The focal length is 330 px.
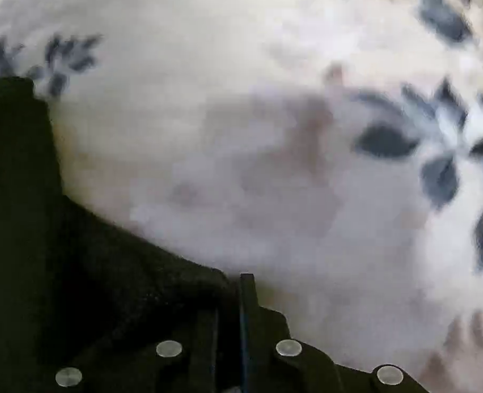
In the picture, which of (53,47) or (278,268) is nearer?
(278,268)

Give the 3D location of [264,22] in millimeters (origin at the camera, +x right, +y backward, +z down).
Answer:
(14, -178, -105)

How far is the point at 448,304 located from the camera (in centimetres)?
13.1

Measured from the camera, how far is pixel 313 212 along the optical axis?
0.492ft

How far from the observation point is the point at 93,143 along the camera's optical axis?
172mm

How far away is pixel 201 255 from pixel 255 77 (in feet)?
0.322

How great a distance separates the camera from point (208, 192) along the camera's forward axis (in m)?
0.158

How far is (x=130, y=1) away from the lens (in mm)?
196

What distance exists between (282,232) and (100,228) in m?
0.088

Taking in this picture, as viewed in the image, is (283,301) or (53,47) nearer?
(283,301)

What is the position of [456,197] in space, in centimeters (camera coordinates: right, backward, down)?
(11.2, -14.2, 0.0)

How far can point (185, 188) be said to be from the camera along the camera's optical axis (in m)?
0.160

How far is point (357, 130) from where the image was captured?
15.7 centimetres

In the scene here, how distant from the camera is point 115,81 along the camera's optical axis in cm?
18.1

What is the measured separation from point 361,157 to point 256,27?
0.326 feet

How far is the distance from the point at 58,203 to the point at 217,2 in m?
0.158
